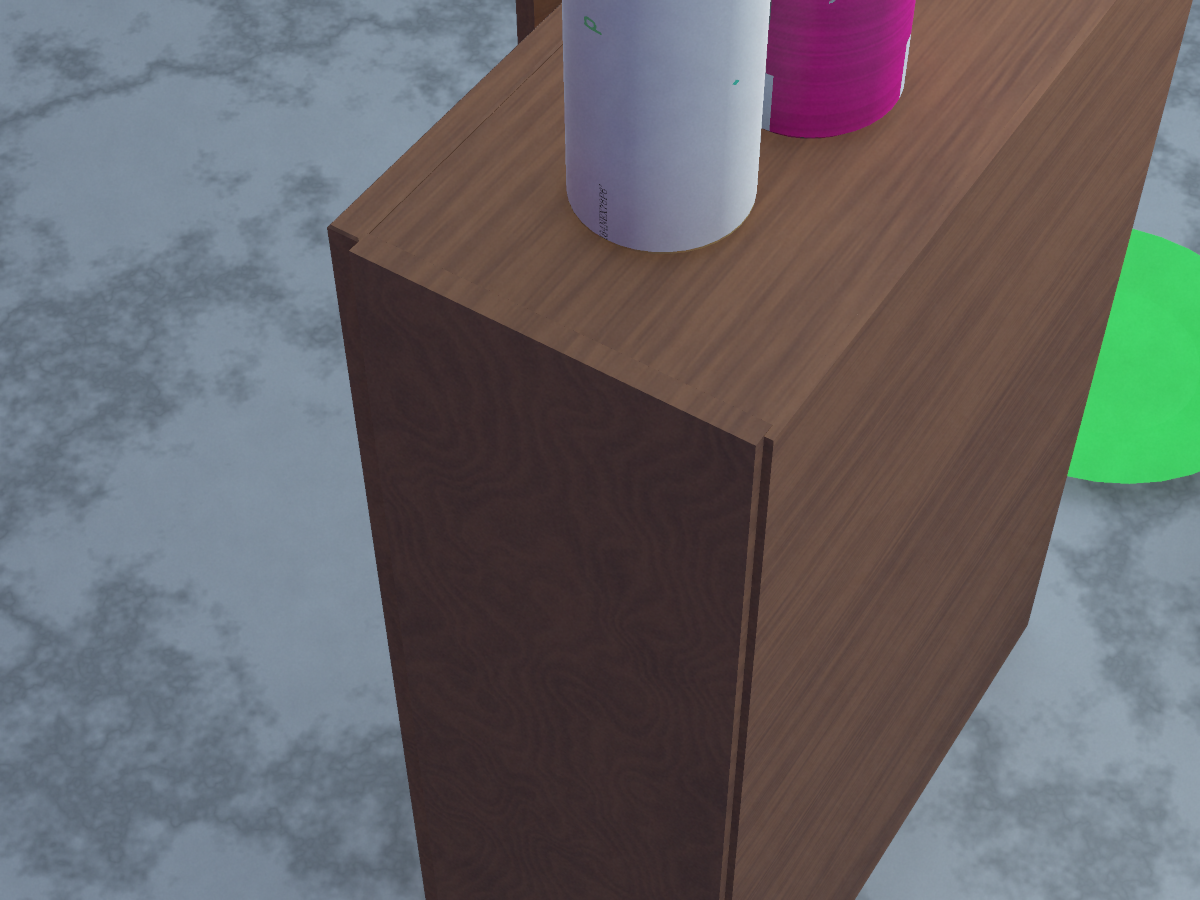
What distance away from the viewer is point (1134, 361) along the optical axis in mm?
1416

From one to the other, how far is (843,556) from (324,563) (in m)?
0.58

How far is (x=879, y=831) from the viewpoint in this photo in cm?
113.6

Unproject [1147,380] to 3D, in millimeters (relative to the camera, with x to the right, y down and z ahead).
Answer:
(369, -47, 1404)

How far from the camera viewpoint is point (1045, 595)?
129.6cm

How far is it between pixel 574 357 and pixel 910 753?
50.9 cm

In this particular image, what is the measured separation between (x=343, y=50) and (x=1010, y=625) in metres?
0.74

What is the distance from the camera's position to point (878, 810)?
3.626 feet

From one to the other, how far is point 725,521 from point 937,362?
5.83 inches

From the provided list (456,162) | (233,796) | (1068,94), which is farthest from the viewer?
(233,796)

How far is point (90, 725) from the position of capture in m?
1.24

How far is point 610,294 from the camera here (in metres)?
0.70

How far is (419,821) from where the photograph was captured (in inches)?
40.46

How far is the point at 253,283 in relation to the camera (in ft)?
4.83

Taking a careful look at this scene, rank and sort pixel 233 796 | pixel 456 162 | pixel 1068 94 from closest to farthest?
1. pixel 456 162
2. pixel 1068 94
3. pixel 233 796

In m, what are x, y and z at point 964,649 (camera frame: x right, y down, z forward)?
(0.196, 0.107, 1.122)

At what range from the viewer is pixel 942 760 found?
1220 mm

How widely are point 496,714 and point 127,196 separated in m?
0.77

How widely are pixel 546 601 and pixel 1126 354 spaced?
2.431 feet

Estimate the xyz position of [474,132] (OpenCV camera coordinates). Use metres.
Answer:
(-0.045, -0.114, 0.749)

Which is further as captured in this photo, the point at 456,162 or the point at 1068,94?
the point at 1068,94

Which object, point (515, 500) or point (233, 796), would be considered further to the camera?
point (233, 796)
